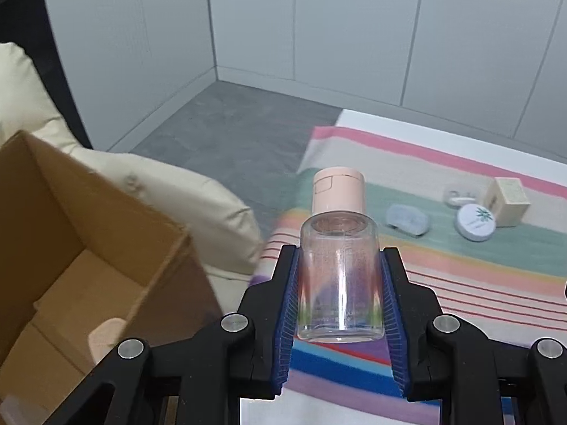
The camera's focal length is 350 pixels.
- Does a 0.3 inches opening suffice to grasp the pink cap at <337, 190> across its width?
- no
- Okay, the pink cap at <337, 190> versus the striped cloth at <481, 296>: which one's closer to the camera?
- the pink cap
- Between the pink cap at <337, 190> and the striped cloth at <481, 296>, how far is it?
- 13 inches
